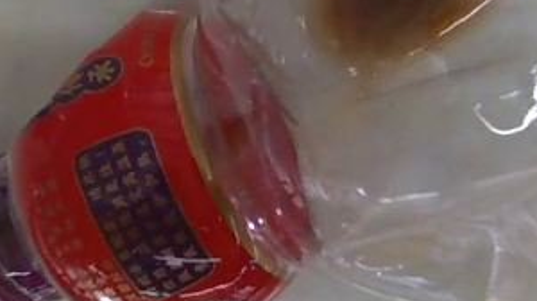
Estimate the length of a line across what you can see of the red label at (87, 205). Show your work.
Physical span ~ 2.8 cm
Edge pixels: (28, 228), (197, 163)
Span in the image = sqrt((197 - 28)**2 + (228 - 163)**2) = 181 px
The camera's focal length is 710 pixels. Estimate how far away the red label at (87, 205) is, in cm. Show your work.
Depth = focal length * physical span / span in the image = 710 * 2.8 / 181 = 11.0 cm
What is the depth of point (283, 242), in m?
0.114
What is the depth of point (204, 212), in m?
0.106
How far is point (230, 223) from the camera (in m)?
0.108
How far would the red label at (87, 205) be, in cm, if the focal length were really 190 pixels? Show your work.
Depth = focal length * physical span / span in the image = 190 * 2.8 / 181 = 2.9 cm
